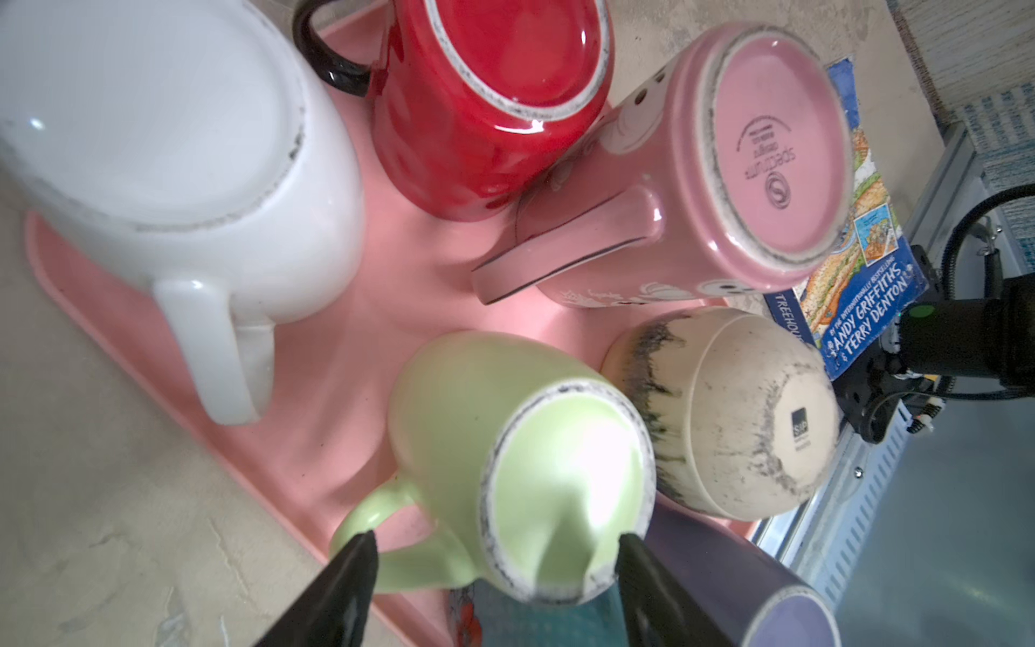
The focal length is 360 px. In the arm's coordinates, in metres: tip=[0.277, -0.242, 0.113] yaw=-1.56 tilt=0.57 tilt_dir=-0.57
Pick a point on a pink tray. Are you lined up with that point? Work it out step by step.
Pink tray: at (307, 459)
Spot straight below the gripper: (493, 521)
Gap right in the image ≈ -0.055 m
Gap up in the image ≈ -0.012 m, after correcting for the viewing angle (in raw pixels, the point is above the landing spot)
Image right, in the arm's axes = (cos(yaw), sin(yaw)) = (cos(-1.56), sin(-1.56)) = (0.011, -1.000)
Image up, in the arm's axes = (-sin(yaw), cos(yaw)) = (1.000, 0.011)
Move = gap right × image right + gap up × image up = -0.055 × (0.011, -1.000) + (-0.012) × (1.000, 0.011) = (-0.013, 0.055) m
New position = tip + move = (0.277, -0.242) + (-0.013, 0.055) = (0.264, -0.187) m
Distance to move = √((-0.013)² + 0.055²) = 0.057 m
Lined up (within 0.02 m)? 0.057 ≥ 0.02, so no
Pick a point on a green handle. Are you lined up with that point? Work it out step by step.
Green handle: at (429, 564)
Spot straight below the gripper: (493, 521)
Gap right in the image ≈ -0.013 m
Gap up in the image ≈ -0.019 m
Image right, in the arm's axes = (cos(yaw), sin(yaw)) = (cos(-1.56), sin(-1.56)) = (0.011, -1.000)
Image up, in the arm's axes = (-sin(yaw), cos(yaw)) = (1.000, 0.011)
Move = gap right × image right + gap up × image up = -0.013 × (0.011, -1.000) + (-0.019) × (1.000, 0.011) = (-0.019, 0.013) m
New position = tip + move = (0.277, -0.242) + (-0.019, 0.013) = (0.258, -0.229) m
Distance to move = √((-0.019)² + 0.013²) = 0.023 m
Lined up (within 0.02 m)? 0.023 ≥ 0.02, so no
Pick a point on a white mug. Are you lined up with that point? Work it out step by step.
White mug: at (178, 151)
Spot straight below the gripper: (493, 521)
Gap right in the image ≈ -0.065 m
Gap up in the image ≈ 0.080 m
Image right, in the arm's axes = (cos(yaw), sin(yaw)) = (cos(-1.56), sin(-1.56)) = (0.011, -1.000)
Image up, in the arm's axes = (-sin(yaw), cos(yaw)) = (1.000, 0.011)
Move = gap right × image right + gap up × image up = -0.065 × (0.011, -1.000) + 0.080 × (1.000, 0.011) = (0.079, 0.066) m
New position = tip + move = (0.277, -0.242) + (0.079, 0.066) = (0.356, -0.176) m
Distance to move = √(0.079² + 0.066²) = 0.103 m
Lined up (within 0.02 m)? 0.103 ≥ 0.02, so no
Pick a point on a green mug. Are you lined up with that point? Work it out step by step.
Green mug: at (519, 439)
Spot straight below the gripper: (493, 521)
Gap right in the image ≈ 0.007 m
Gap up in the image ≈ 0.020 m
Image right, in the arm's axes = (cos(yaw), sin(yaw)) = (cos(-1.56), sin(-1.56)) = (0.011, -1.000)
Image up, in the arm's axes = (-sin(yaw), cos(yaw)) = (1.000, 0.011)
Move = gap right × image right + gap up × image up = 0.007 × (0.011, -1.000) + 0.020 × (1.000, 0.011) = (0.020, -0.007) m
New position = tip + move = (0.277, -0.242) + (0.020, -0.007) = (0.297, -0.249) m
Distance to move = √(0.020² + (-0.007)²) = 0.021 m
Lined up (within 0.02 m)? 0.021 ≥ 0.02, so no
